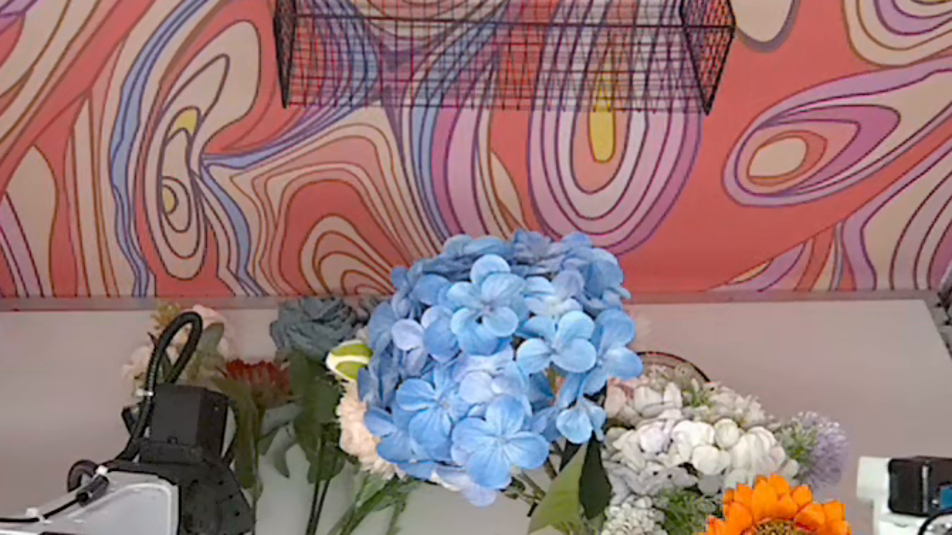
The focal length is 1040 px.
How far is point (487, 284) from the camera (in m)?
0.576
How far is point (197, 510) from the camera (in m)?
0.772
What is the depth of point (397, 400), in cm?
57.1
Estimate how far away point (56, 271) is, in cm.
124.2
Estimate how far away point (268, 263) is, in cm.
123.9
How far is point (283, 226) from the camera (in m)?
1.199
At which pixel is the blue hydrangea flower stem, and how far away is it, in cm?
(481, 346), 55.7 cm
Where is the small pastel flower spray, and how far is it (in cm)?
(355, 359), 64.2 cm
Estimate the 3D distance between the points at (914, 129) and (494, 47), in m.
0.471
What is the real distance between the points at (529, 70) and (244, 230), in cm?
37.3
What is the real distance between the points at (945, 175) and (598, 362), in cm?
82.0
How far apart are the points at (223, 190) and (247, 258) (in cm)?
10.1
